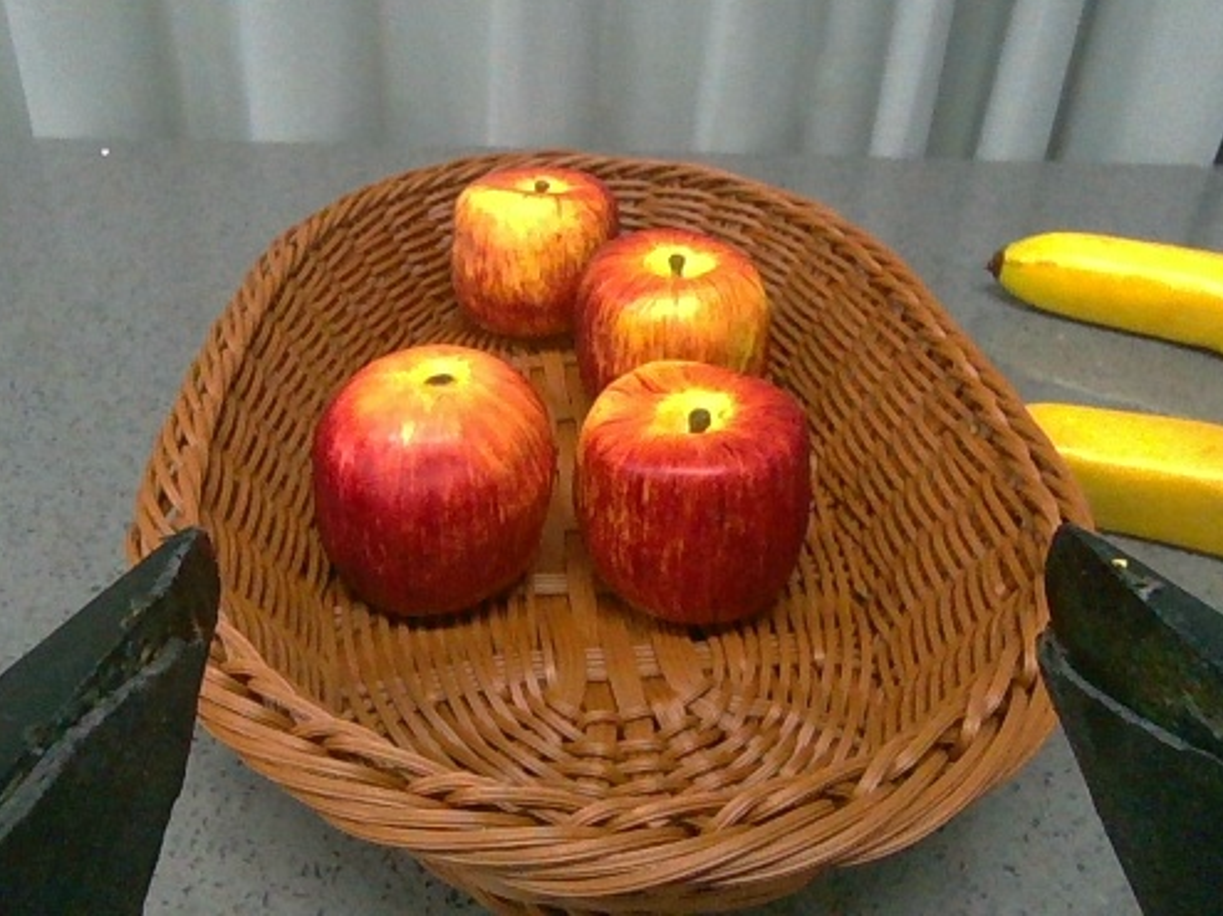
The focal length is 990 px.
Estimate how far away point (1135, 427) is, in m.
0.33
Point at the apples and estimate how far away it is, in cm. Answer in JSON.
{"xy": [689, 483], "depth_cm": 24.6}
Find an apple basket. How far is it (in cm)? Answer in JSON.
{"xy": [602, 818], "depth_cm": 16.7}
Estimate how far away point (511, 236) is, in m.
0.38
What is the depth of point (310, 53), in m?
0.66
